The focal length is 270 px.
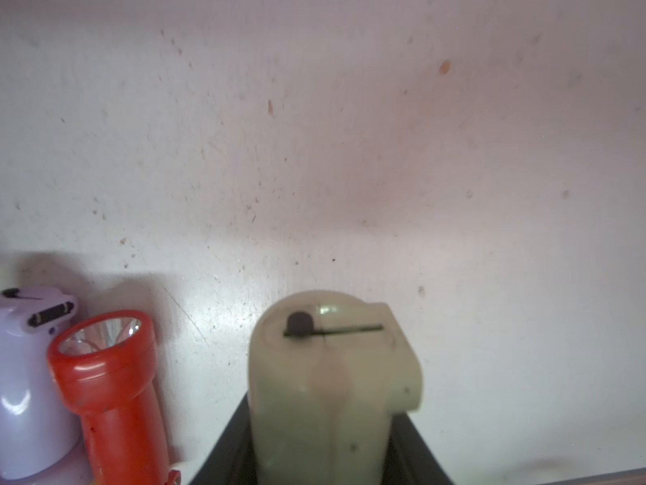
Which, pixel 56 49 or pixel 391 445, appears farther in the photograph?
pixel 56 49

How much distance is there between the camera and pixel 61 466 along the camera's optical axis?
14.3 centimetres

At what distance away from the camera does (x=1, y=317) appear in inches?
4.91

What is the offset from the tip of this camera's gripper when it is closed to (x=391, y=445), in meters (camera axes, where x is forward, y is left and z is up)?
(-0.022, -0.019, 0.000)

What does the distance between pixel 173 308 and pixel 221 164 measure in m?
0.086

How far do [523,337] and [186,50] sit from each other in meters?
0.292

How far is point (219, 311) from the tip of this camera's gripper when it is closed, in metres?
0.100

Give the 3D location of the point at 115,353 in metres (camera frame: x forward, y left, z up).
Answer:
(0.131, 0.101, -0.050)

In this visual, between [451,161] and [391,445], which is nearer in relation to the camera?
[391,445]

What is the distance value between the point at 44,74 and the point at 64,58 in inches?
0.48

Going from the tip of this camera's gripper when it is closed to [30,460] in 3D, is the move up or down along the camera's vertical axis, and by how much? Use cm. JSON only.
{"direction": "down", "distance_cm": 5.2}

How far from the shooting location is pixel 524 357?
0.221 metres

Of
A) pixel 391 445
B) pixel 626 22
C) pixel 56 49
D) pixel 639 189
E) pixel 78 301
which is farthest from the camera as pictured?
pixel 639 189

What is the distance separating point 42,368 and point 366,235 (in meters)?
0.184

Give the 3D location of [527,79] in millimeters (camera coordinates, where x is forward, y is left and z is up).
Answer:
(175, -131, 97)

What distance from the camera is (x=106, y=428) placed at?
137mm

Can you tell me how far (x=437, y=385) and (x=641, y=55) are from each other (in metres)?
0.256

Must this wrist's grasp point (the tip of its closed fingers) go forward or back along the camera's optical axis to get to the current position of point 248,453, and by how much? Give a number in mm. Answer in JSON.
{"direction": "back", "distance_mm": 24}

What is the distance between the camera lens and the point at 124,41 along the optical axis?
0.135 metres

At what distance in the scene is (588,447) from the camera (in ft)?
0.840

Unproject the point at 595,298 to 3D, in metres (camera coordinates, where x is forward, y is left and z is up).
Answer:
(0.221, -0.220, -0.042)

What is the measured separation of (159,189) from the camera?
15.1 centimetres

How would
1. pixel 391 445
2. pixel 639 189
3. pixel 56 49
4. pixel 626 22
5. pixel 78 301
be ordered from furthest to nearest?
pixel 639 189 → pixel 626 22 → pixel 78 301 → pixel 56 49 → pixel 391 445

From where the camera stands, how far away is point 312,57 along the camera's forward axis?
0.495 ft

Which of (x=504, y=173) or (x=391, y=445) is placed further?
(x=504, y=173)

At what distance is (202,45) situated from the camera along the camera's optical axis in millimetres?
141

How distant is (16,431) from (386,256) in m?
0.215
